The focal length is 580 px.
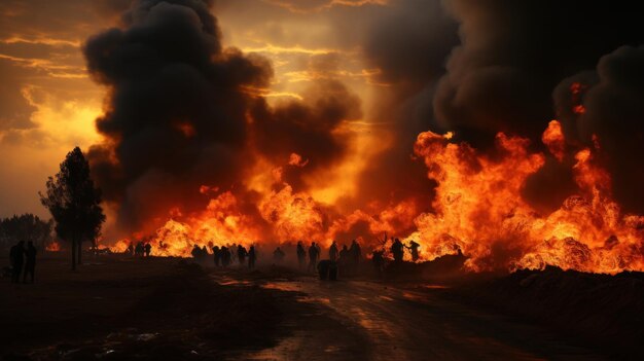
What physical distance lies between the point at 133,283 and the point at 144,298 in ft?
26.2

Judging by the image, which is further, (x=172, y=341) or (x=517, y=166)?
(x=517, y=166)

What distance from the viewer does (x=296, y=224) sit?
257 feet

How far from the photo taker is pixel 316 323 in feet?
60.9

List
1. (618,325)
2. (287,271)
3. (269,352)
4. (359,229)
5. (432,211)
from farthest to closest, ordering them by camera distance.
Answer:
(359,229) → (432,211) → (287,271) → (618,325) → (269,352)

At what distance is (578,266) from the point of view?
32812 millimetres

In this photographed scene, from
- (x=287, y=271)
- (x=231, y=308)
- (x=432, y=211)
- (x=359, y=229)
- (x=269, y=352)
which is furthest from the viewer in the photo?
(x=359, y=229)

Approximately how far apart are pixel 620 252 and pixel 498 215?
546 inches

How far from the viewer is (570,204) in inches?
1460

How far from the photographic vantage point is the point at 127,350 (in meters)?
13.1

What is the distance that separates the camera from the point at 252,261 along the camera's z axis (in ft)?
169

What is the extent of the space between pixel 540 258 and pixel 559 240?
7.53ft

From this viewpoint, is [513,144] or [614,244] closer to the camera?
[614,244]

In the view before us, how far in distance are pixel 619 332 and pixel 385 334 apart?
6658 millimetres

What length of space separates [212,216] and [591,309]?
212 feet

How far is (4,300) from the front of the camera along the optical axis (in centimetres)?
2109

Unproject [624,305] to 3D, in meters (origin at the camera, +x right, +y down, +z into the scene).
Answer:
(9.27, 3.84, 17.84)

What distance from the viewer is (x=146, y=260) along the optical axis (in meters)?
59.2

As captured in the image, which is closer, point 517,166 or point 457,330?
point 457,330

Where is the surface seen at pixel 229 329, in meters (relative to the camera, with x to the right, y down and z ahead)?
(-2.62, 4.25, 16.62)

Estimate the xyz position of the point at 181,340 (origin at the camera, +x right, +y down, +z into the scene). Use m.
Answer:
(-3.53, 4.03, 14.66)

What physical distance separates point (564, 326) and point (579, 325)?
0.56 meters

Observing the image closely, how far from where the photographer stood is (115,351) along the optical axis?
1286 cm
